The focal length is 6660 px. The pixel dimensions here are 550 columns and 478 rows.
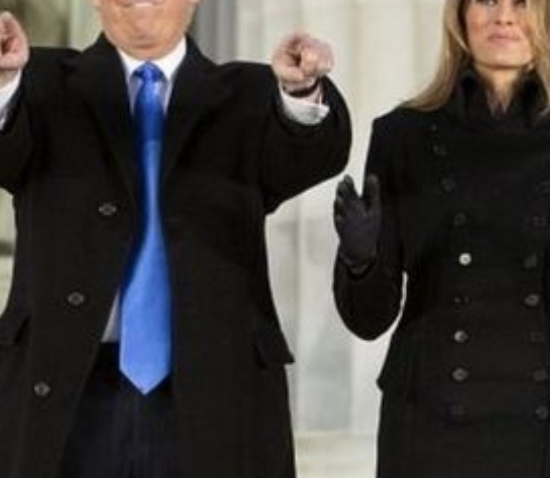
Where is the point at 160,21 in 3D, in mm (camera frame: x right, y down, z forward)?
(-198, -376, 11529)

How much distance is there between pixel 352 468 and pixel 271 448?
11.0 meters

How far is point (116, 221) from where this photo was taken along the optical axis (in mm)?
11434

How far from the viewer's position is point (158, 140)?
11.6 metres

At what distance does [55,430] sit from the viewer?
11152 millimetres

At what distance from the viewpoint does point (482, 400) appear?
1223 centimetres

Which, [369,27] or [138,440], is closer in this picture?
[138,440]

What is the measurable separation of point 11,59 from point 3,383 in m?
0.60

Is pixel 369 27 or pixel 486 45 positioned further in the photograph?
pixel 369 27

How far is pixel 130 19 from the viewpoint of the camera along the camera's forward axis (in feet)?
37.8

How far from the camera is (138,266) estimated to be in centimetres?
1144

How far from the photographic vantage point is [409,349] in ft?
40.4

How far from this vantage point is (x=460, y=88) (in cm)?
1252

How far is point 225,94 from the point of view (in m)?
11.7

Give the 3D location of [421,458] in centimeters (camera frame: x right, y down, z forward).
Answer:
(27, 40, 1226)

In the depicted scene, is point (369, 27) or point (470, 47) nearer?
point (470, 47)

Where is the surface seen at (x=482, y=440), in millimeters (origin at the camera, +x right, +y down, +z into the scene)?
(380, 369, 12237)

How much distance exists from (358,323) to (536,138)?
0.54 metres

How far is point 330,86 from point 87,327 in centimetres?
61

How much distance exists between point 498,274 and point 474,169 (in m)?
0.23

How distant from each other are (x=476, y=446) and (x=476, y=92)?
716 mm
